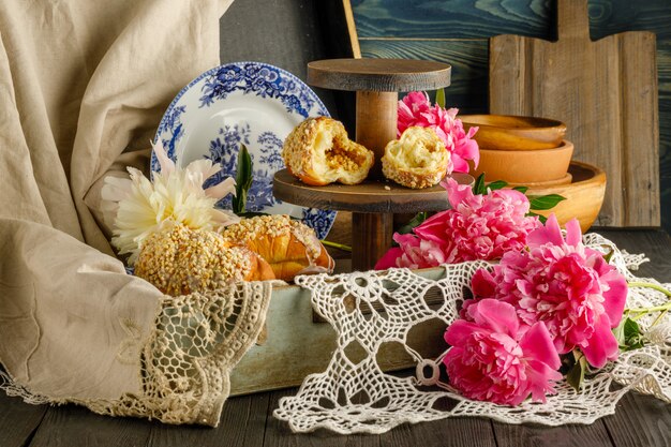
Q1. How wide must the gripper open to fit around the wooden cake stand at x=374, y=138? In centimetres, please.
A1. 24 cm.

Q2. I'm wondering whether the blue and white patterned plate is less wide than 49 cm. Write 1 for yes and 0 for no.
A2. 1

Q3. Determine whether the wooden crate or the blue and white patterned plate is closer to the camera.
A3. The wooden crate.

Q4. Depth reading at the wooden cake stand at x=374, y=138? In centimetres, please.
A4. 179 cm.

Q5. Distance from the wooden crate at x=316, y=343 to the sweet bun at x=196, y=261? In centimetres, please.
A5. 17 cm.

